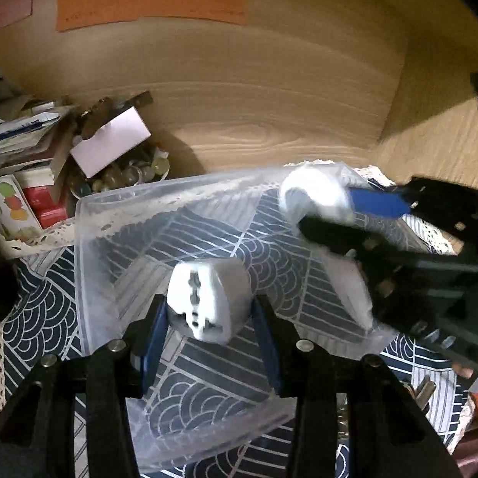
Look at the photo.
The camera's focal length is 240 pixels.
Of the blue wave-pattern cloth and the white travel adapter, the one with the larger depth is the blue wave-pattern cloth.
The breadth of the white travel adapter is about 4 cm.
